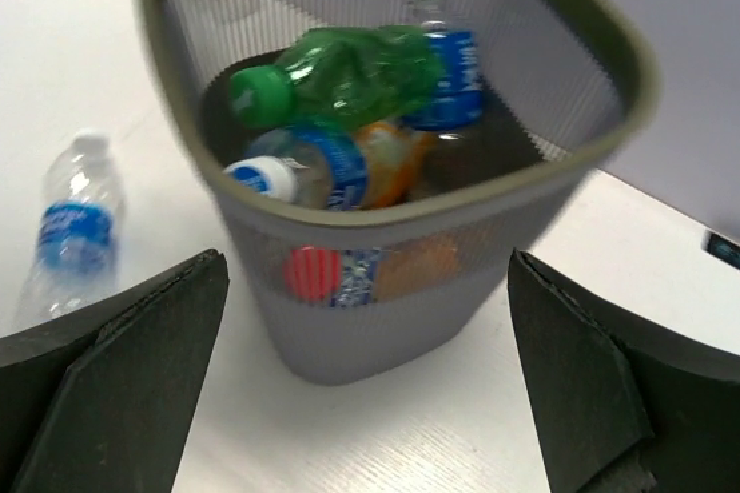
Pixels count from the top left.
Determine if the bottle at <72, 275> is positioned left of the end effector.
Yes
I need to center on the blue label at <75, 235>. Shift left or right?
Left
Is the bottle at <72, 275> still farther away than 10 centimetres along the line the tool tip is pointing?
Yes
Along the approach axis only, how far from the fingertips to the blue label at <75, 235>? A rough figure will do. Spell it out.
Eighteen centimetres
